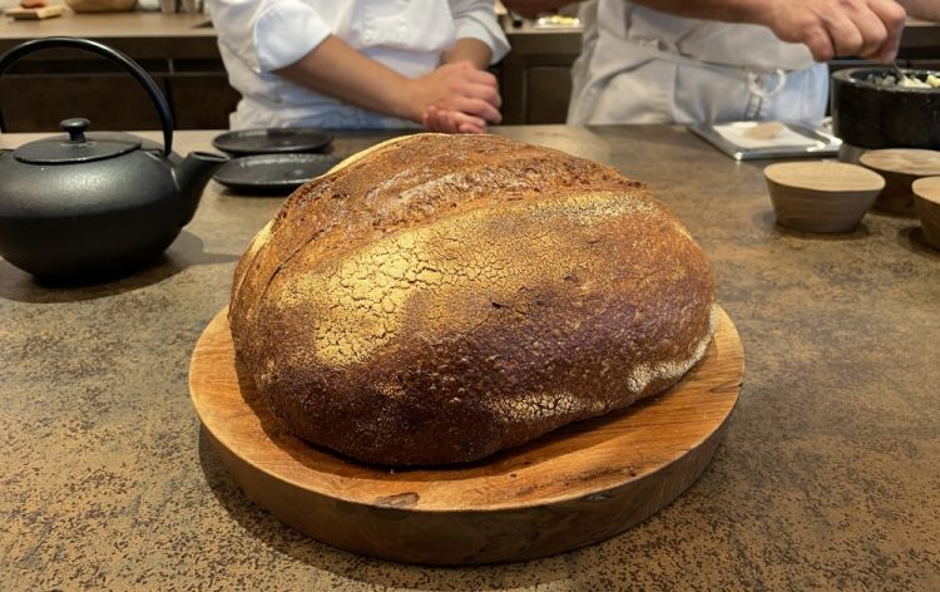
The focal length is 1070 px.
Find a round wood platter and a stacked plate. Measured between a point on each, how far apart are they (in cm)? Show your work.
Round wood platter: at (475, 493), depth ≈ 62.9 cm
Stacked plate: at (273, 159), depth ≈ 117.2 cm
Offset in the image plane ≈ 34.3 cm
Depth offset = 117.2 - 62.9 = 54.3 cm
Straight-line distance = √(offset in the image plane² + depth offset²) = √(34.3² + 54.3²) = 64.2 cm
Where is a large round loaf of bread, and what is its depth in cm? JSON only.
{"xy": [466, 300], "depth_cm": 64.7}
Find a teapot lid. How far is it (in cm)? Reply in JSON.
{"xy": [74, 146], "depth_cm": 89.2}
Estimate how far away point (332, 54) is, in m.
1.286
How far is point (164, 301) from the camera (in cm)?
89.9
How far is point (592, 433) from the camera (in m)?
0.674
